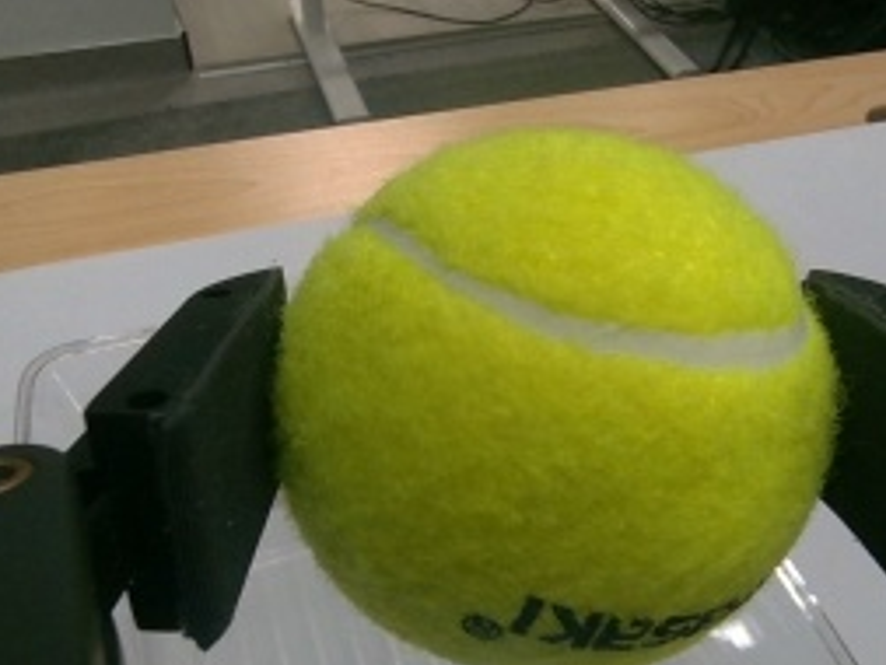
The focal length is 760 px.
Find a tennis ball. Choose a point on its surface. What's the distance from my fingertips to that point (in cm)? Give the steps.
Where the fingertips would meet: at (527, 356), depth ≈ 10.8 cm
Tennis ball: at (558, 365), depth ≈ 7.7 cm
Ahead = object depth − fingertip depth = 7.7 − 10.8 = -3.1 cm
Right of the fingertips ≈ 0.2 cm
Down from the fingertips ≈ 0.2 cm
Distance = √(ahead² + right² + down²) = √((-3.1)² + 0.2² + 0.2²) = 3.1 cm
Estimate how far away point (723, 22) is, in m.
2.022
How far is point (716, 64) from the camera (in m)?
1.851
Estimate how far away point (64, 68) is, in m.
1.540
